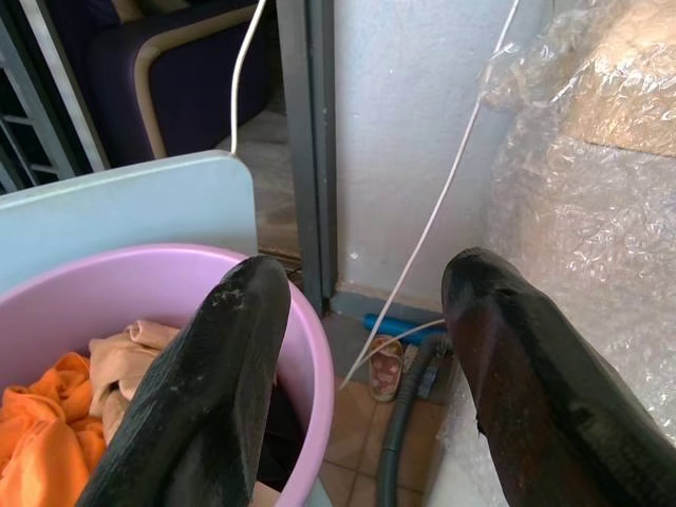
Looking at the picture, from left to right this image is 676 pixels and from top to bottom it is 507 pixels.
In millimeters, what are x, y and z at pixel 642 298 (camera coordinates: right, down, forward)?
(144, 22, 200)

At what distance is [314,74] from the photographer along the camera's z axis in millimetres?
756

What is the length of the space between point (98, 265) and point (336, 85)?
0.55 m

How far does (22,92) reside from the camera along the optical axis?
1.00m

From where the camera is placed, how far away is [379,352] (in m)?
0.96

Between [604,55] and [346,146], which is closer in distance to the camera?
[604,55]

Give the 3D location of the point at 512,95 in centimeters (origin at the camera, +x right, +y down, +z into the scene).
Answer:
(8.8, -7.9, 21.5)

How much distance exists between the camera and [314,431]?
277 millimetres

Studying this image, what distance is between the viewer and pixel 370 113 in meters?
0.81

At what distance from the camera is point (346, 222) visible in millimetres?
940

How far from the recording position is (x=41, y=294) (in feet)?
1.30

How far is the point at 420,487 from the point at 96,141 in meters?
1.16

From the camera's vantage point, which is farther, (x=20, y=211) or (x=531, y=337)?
(x=20, y=211)

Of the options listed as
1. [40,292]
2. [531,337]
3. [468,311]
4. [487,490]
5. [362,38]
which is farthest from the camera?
[362,38]

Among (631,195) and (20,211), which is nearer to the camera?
(631,195)

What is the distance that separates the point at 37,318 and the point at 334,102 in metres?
0.60

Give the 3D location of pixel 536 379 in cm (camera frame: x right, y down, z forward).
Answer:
(2.9, 1.9, 6.3)

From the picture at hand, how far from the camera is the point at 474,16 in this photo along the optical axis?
66.4 centimetres

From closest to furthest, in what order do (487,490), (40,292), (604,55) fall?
(604,55) < (487,490) < (40,292)

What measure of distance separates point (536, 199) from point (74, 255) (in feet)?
1.41

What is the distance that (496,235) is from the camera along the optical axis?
27.4cm

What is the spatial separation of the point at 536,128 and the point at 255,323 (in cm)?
19.2

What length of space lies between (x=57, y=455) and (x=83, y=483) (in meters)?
0.03
